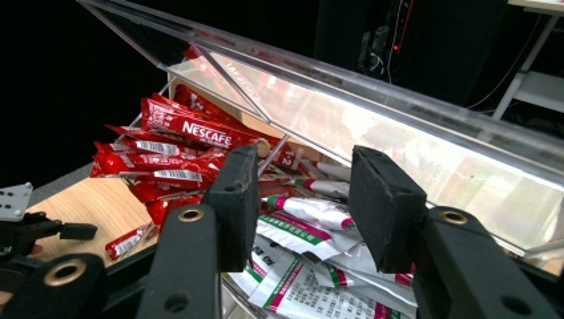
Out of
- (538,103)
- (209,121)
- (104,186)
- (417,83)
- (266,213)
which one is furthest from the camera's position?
(417,83)

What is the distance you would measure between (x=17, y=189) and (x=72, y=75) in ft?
2.412

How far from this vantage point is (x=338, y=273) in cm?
15.6

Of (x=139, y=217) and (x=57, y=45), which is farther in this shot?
(x=57, y=45)

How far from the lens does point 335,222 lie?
0.149m

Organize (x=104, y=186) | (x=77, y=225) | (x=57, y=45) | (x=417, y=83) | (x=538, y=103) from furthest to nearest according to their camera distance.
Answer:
(x=417, y=83) → (x=538, y=103) → (x=57, y=45) → (x=104, y=186) → (x=77, y=225)

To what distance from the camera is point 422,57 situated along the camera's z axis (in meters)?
1.703

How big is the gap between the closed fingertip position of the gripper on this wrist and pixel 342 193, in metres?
0.069

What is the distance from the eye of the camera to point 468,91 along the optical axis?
1.380 meters

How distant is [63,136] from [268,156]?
1.004 meters

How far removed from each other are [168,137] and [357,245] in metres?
0.176

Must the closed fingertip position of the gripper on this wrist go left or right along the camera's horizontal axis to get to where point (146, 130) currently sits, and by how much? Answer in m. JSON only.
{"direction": "left", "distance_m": 0.116}

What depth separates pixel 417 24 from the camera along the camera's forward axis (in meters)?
1.699

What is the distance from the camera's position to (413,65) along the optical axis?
5.903ft

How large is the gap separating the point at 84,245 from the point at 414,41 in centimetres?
191.7

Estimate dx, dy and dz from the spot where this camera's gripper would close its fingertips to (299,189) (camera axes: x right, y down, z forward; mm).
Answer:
(4, 15, 92)

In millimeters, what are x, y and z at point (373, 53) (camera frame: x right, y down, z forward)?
(545, -628, 1715)

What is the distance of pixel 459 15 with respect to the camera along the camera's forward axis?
137.0 centimetres

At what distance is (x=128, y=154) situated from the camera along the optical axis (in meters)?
0.210

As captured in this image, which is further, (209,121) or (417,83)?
(417,83)

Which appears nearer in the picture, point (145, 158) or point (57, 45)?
point (145, 158)

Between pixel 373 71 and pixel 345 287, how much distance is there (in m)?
1.812

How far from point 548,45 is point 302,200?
173.7 centimetres

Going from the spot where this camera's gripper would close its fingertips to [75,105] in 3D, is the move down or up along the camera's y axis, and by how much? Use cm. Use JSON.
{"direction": "up", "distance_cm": 18.0}

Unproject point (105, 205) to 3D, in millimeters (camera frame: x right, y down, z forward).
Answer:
(-280, 74, 458)

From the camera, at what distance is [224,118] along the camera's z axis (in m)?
0.242

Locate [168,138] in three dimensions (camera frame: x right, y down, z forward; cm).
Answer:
(-9.6, -1.7, 24.4)
